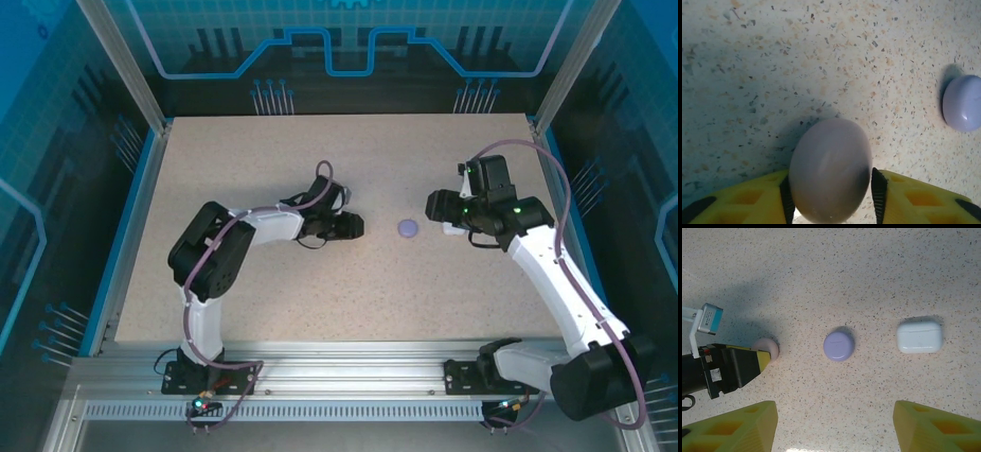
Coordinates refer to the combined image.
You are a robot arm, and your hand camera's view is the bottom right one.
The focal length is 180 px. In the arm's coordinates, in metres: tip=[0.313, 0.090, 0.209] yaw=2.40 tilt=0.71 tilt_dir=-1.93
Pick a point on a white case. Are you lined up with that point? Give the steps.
White case: pixel (919, 336)
Going straight down, the gripper lands at: (874, 388)
Offset right in the picture ≈ 0.067 m
Offset up in the picture ≈ 0.070 m
Picture right, in the arm's axes = (cos(yaw), sin(yaw)) = (cos(2.40), sin(2.40)) = (-0.737, 0.675)
Picture up, in the arm's axes = (-sin(yaw), cos(yaw)) = (-0.675, -0.737)
Move = offset right × picture right + offset up × picture up = 0.067 × (-0.737, 0.675) + 0.070 × (-0.675, -0.737) = (-0.097, -0.006) m
Target = tip + move = (0.313, 0.090) + (-0.097, -0.006) = (0.216, 0.084) m
Distance to move = √((-0.097)² + (-0.006)²) = 0.097 m
Lined up (within 0.02 m)? 0.097 ≥ 0.02, so no
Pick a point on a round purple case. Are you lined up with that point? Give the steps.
Round purple case: pixel (839, 345)
Going straight down, the gripper lands at: (874, 388)
Offset right in the picture ≈ -0.048 m
Offset up in the picture ≈ 0.066 m
Picture right, in the arm's axes = (cos(yaw), sin(yaw)) = (cos(2.40), sin(2.40)) = (-0.737, 0.675)
Picture up, in the arm's axes = (-sin(yaw), cos(yaw)) = (-0.675, -0.737)
Move = offset right × picture right + offset up × picture up = -0.048 × (-0.737, 0.675) + 0.066 × (-0.675, -0.737) = (-0.009, -0.081) m
Target = tip + move = (0.313, 0.090) + (-0.009, -0.081) = (0.304, 0.009) m
Distance to move = √((-0.009)² + (-0.081)²) = 0.081 m
Lined up (within 0.02 m)? 0.081 ≥ 0.02, so no
